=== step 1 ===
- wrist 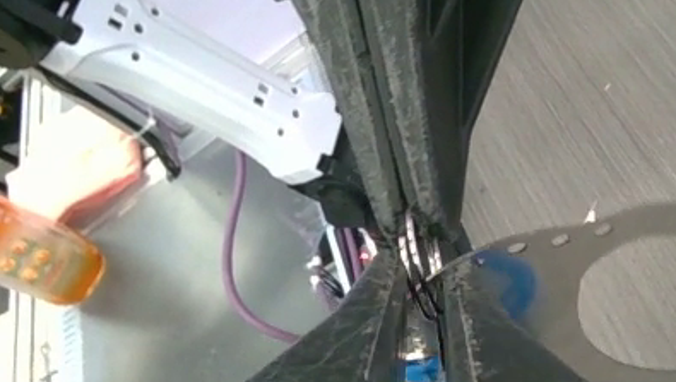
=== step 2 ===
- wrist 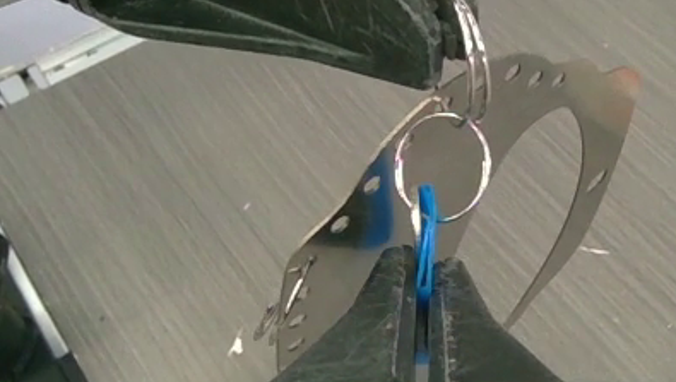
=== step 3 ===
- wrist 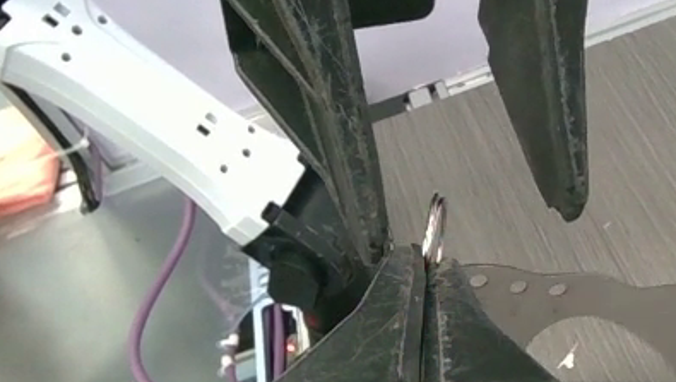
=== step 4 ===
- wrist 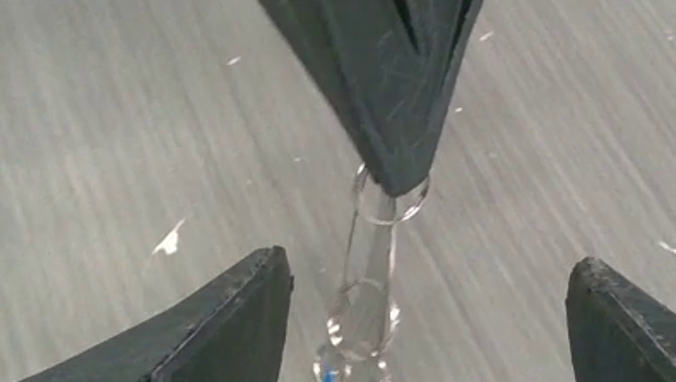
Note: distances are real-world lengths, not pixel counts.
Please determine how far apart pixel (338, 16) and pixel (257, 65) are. 29.3 centimetres.
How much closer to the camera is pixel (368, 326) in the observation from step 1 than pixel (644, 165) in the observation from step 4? 35.2 centimetres.
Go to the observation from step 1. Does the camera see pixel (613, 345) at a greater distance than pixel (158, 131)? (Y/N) N.
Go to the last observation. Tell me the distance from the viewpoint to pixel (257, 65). 45.2 centimetres.
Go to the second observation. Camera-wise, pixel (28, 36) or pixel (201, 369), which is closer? Pixel (201, 369).
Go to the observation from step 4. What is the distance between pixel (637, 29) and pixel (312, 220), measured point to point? 28.5 centimetres.
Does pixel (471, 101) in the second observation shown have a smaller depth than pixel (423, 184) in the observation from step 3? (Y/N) Y.
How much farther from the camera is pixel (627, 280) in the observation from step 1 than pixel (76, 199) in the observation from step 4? 13.4 centimetres.
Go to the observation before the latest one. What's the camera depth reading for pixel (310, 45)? 15.6 centimetres.
